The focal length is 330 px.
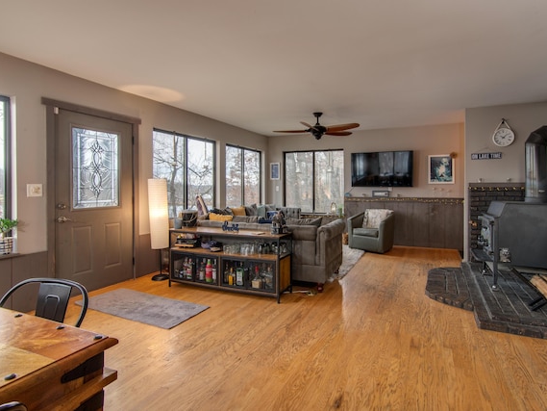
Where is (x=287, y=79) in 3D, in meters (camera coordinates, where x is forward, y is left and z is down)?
(4.05, -0.18, -1.54)

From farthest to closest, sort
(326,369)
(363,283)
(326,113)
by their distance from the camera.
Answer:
1. (326,113)
2. (363,283)
3. (326,369)

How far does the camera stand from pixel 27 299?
144 inches

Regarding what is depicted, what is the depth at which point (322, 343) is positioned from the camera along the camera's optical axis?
2.79m

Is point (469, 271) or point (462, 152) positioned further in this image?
point (462, 152)

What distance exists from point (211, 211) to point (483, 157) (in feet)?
15.2

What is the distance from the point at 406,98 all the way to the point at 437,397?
13.5 ft

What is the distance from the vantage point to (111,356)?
2619 mm

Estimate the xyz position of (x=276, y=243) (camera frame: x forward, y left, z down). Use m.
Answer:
(3.85, -0.04, 0.44)

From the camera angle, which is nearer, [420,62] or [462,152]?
[420,62]

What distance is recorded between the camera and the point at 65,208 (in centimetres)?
402

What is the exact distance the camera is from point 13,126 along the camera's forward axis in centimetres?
353

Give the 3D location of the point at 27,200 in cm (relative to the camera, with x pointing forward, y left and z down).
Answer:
(366, 263, -5)

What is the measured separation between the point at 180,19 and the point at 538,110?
5.28m

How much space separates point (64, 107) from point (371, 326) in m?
4.12

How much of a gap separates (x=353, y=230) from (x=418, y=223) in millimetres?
1525

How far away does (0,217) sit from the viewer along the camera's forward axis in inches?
138

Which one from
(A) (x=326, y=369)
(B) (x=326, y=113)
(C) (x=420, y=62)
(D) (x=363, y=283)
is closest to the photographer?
(A) (x=326, y=369)

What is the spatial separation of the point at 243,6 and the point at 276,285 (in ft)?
8.95

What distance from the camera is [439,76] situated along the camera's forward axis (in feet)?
12.7

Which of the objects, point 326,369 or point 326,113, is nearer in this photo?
point 326,369

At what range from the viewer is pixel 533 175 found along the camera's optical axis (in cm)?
424

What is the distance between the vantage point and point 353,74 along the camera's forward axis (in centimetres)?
385
